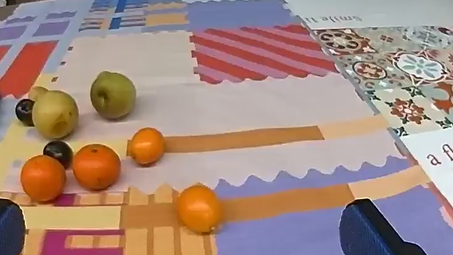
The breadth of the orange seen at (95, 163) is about 4.1 centimeters.
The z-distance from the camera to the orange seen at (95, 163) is 30.7 centimeters.
